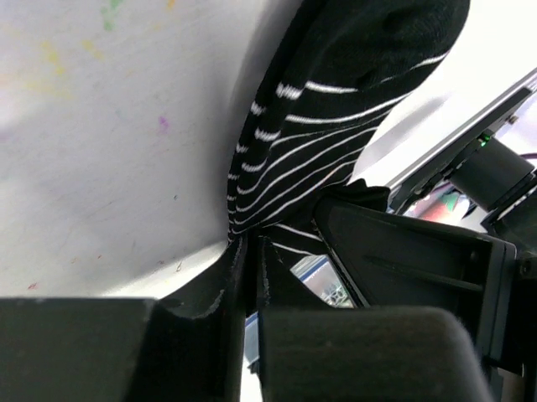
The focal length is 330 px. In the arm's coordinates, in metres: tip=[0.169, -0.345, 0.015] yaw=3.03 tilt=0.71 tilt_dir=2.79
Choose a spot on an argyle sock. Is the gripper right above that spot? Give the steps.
Argyle sock: at (351, 58)
Spot straight below the gripper: (243, 229)
Error right in the image ≈ 0.028 m
Error up in the image ≈ 0.087 m
Image right, in the arm's axes = (cos(yaw), sin(yaw)) = (cos(3.03), sin(3.03)) = (-0.994, 0.111)
Image up, in the arm's axes = (-sin(yaw), cos(yaw)) = (-0.111, -0.994)
Move = error right × image right + error up × image up = 0.028 × (-0.994, 0.111) + 0.087 × (-0.111, -0.994) = (-0.037, -0.083) m
Target = tip + move = (0.169, -0.345) + (-0.037, -0.083) = (0.132, -0.428) m
Length of the move = √((-0.037)² + (-0.083)²) = 0.091 m
Lined up (within 0.02 m)? 0.091 ≥ 0.02, so no
